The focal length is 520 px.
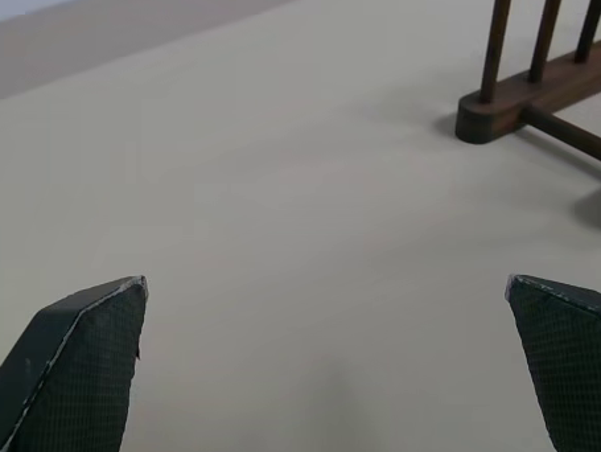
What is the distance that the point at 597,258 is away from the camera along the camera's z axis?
0.206 meters

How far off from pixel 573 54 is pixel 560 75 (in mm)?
31

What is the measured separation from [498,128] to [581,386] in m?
0.212

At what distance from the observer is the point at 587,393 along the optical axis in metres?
0.078

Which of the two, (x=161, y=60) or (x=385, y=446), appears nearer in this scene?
(x=385, y=446)

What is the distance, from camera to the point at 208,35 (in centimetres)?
41.6

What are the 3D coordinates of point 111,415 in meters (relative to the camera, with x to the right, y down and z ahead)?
(-0.030, 0.030, 0.079)

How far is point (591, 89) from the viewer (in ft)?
0.984

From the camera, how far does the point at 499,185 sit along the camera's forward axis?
0.804 feet

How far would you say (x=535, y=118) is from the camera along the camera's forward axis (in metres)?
0.269

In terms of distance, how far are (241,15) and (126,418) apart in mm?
415

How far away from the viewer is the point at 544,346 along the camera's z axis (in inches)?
3.59

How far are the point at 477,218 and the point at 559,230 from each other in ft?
0.107

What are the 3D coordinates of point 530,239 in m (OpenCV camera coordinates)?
(0.094, 0.006, 0.217)

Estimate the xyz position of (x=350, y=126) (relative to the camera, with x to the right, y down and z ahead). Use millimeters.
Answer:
(27, -55, 292)

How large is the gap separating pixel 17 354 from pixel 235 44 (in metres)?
0.365

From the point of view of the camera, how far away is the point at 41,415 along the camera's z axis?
0.059m

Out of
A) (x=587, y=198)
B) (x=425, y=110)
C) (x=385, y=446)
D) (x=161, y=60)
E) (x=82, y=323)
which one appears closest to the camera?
(x=82, y=323)

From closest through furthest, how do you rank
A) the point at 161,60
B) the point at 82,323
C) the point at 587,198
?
the point at 82,323 < the point at 587,198 < the point at 161,60

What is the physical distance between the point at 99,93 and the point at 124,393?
0.308 m

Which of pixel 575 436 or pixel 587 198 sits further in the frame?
pixel 587 198

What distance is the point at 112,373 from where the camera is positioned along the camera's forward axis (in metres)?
0.081

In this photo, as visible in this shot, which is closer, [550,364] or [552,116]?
[550,364]
